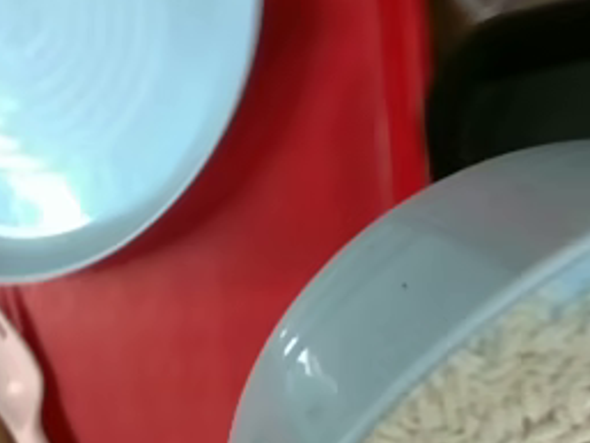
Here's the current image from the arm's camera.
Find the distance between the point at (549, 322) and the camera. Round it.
Approx. 0.15 m.
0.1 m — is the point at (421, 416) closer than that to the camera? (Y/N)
N.
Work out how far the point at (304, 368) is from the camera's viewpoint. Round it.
Approx. 0.09 m.
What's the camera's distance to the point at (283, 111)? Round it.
Approx. 0.25 m.
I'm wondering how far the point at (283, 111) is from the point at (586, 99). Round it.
Approx. 0.09 m.
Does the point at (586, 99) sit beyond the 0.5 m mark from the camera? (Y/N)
N.
